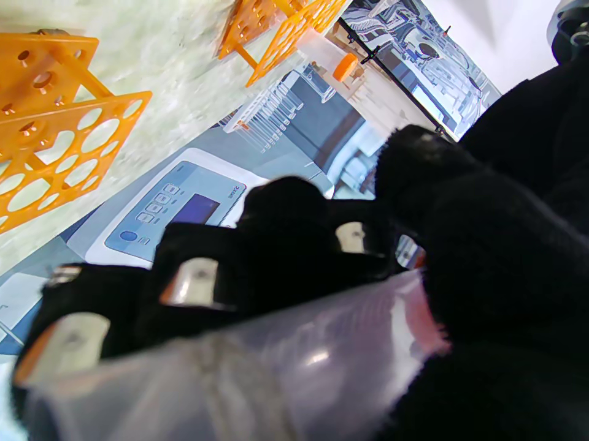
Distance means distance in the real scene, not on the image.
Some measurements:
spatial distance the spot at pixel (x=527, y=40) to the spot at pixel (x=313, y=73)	263.9 cm
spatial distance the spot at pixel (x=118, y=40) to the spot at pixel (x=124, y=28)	1.0 cm
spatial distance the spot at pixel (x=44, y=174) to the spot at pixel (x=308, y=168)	101.7 cm
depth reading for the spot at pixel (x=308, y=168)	116.1 cm
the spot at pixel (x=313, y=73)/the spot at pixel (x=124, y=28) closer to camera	The spot at pixel (x=124, y=28)
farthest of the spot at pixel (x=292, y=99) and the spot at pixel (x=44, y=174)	The spot at pixel (x=292, y=99)
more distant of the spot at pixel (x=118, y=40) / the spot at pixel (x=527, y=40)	The spot at pixel (x=527, y=40)
